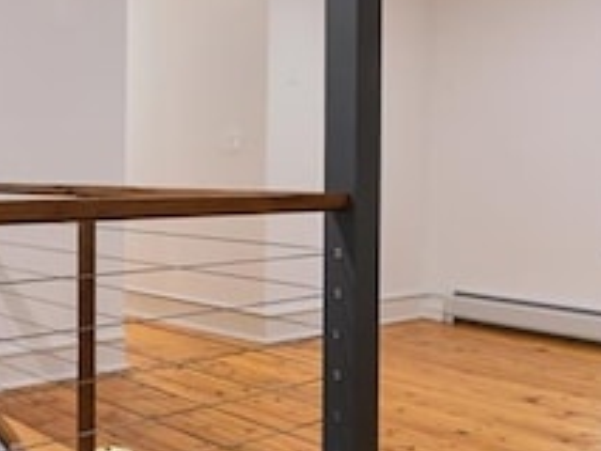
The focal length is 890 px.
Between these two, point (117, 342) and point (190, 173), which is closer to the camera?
point (117, 342)

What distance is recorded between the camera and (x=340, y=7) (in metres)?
1.77

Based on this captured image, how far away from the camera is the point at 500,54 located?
5.62 metres

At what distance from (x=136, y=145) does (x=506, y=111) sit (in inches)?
87.9

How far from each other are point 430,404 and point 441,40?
2.89m

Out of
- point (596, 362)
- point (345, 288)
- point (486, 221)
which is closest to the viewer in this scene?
point (345, 288)

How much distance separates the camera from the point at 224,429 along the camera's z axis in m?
3.14

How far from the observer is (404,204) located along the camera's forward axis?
18.9ft

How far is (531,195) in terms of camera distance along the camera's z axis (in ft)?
17.9

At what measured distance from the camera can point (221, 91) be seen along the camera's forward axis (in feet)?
16.8

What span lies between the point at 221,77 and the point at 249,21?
364 mm

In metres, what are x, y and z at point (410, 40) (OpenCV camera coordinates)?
(0.63, -1.12, 5.77)

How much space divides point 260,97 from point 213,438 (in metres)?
2.32

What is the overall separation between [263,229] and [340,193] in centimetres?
312

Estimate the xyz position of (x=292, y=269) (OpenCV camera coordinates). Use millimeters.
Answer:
(-66, 247, 4949)

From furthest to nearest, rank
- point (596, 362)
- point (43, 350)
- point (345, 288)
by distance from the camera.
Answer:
point (596, 362)
point (43, 350)
point (345, 288)

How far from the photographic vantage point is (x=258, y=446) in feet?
9.71

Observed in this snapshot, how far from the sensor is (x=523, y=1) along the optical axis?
5511mm

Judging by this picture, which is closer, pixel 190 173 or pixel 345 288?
pixel 345 288

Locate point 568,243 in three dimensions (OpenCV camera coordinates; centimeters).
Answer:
(146, 12, 533)

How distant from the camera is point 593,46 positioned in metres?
5.25

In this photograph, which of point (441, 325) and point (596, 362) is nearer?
point (596, 362)

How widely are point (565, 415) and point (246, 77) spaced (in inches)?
96.0
